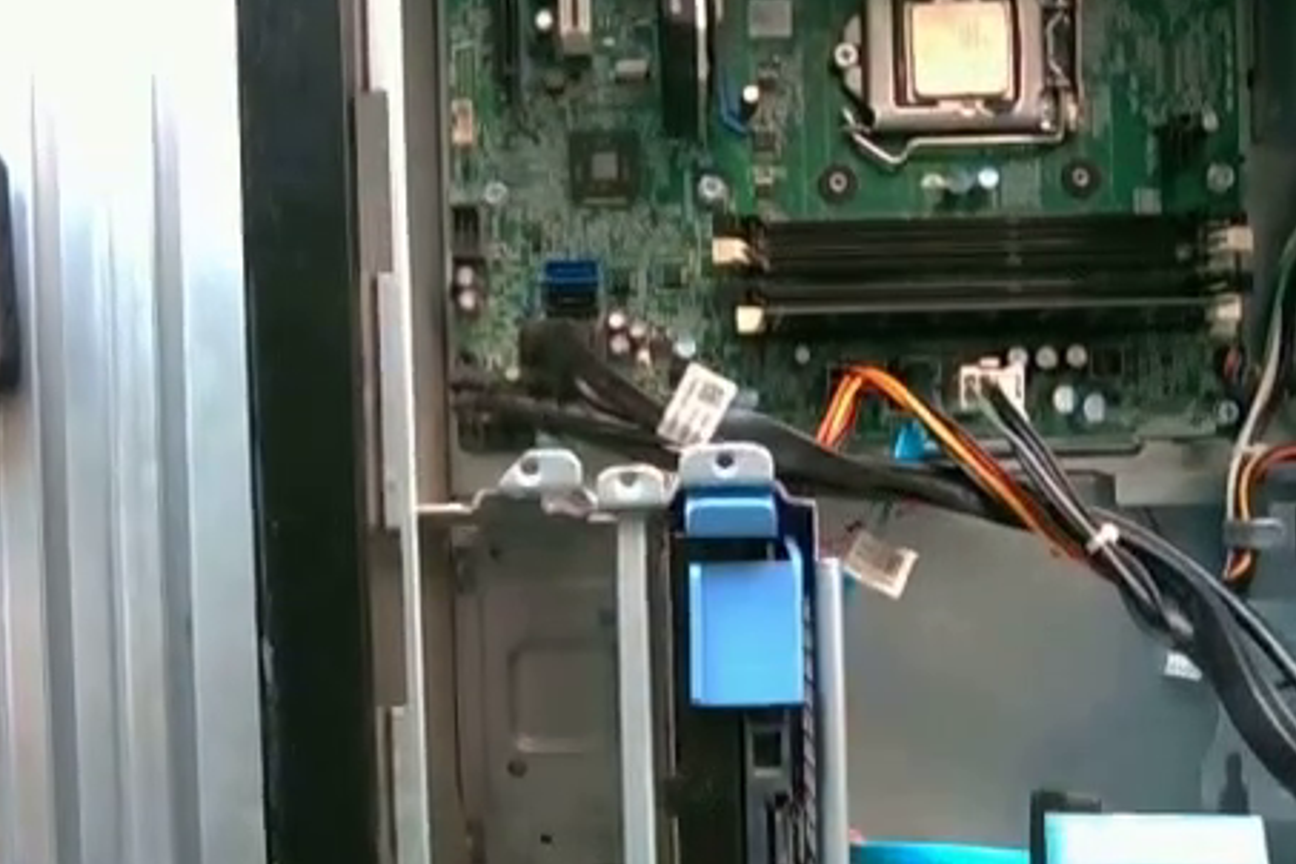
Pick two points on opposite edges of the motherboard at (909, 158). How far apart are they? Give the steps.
Physical size ≈ 24.3 cm
Endpoints: (450, 158), (1240, 158)
Apparent size = 1240 − 450 = 790 px
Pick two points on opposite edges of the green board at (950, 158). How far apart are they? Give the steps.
Physical size ≈ 24.2 cm
Endpoints: (453, 158), (1240, 158)
Apparent size = 1240 − 453 = 787 px
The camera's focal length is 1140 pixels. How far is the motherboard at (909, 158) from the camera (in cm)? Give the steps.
Distance = focal length × physical size ÷ apparent size = 1140 × 24.3 ÷ 790 = 35.1 cm
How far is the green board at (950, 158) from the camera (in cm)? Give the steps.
Distance = focal length × physical size ÷ apparent size = 1140 × 24.2 ÷ 787 = 35.1 cm
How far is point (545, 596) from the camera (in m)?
0.362
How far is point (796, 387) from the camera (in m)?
0.347
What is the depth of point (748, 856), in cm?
21.5
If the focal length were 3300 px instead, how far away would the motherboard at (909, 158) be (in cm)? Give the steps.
Distance = focal length × physical size ÷ apparent size = 3300 × 24.3 ÷ 790 = 101.5 cm
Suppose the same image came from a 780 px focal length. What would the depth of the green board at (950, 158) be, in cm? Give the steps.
Distance = focal length × physical size ÷ apparent size = 780 × 24.2 ÷ 787 = 24.0 cm
